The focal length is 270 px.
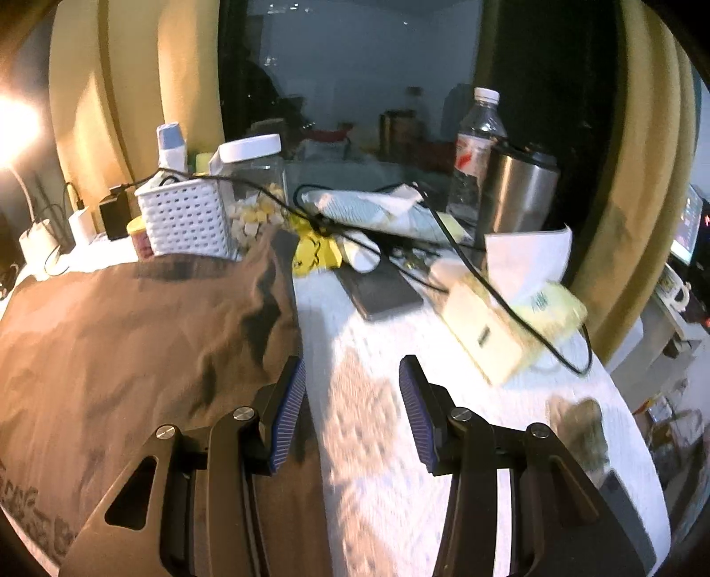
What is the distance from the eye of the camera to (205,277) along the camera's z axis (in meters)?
0.261

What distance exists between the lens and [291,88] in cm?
40.0

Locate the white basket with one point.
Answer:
(186, 218)

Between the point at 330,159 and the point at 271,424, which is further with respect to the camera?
the point at 330,159

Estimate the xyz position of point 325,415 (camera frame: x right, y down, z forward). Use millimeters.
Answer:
(-18, 84, 171)

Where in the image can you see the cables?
(454, 245)

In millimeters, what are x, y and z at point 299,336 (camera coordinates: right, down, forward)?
(-40, 35, 206)

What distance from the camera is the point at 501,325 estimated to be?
0.583ft

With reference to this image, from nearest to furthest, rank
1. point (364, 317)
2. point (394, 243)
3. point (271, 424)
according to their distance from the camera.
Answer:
point (271, 424)
point (364, 317)
point (394, 243)

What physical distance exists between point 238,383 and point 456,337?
0.180 m

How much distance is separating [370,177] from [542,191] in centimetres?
41.6

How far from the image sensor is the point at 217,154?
227 millimetres

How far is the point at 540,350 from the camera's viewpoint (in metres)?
0.169

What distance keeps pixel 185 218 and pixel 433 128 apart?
21.89 inches

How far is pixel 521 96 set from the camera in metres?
0.464

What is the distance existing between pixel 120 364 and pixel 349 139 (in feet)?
1.801

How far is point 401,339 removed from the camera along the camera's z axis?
22.7 centimetres

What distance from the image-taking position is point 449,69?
461 mm

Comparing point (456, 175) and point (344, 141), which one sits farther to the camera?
point (344, 141)
